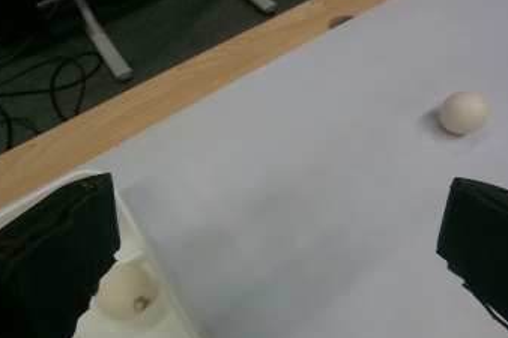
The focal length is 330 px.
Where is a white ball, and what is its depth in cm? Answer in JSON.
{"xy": [463, 113], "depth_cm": 29.4}
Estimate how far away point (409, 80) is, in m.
0.36
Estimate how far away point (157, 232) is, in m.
0.29
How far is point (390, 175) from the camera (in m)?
0.30
